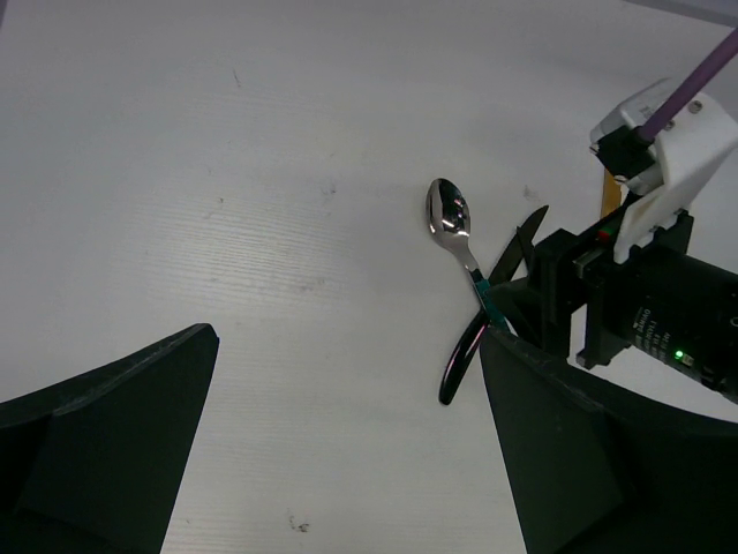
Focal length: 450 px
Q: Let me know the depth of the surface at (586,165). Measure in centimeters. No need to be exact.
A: 45 centimetres
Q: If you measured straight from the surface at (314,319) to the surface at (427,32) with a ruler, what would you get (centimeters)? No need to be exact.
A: 31 centimetres
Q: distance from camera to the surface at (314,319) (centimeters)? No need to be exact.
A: 37 centimetres
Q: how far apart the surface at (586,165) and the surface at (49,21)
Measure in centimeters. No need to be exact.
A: 51 centimetres
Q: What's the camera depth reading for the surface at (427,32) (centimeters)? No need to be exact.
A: 45 centimetres
